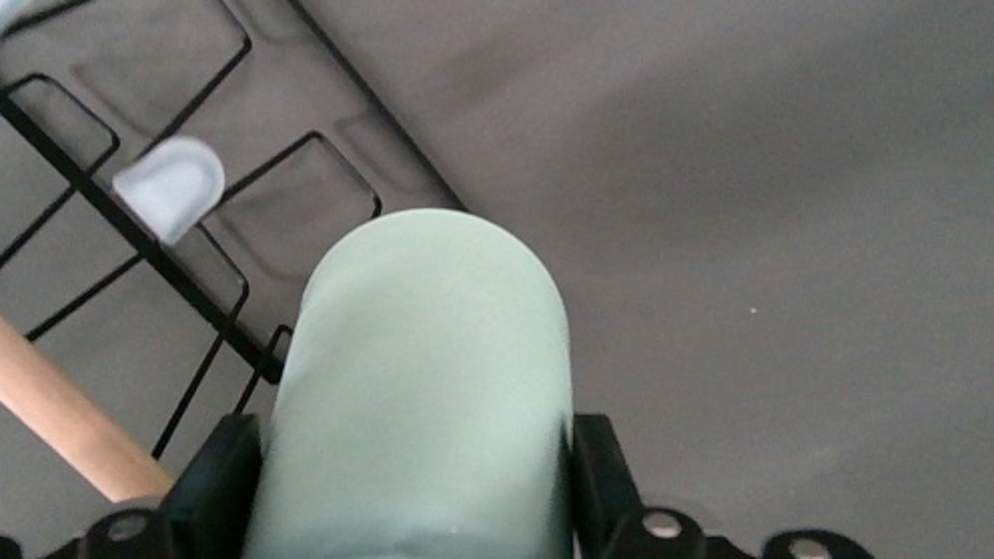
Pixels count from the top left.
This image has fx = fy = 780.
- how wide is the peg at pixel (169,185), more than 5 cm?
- no
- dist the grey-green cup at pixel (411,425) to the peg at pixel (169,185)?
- ~9.1 cm
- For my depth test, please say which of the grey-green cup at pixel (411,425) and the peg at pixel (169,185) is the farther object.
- the peg
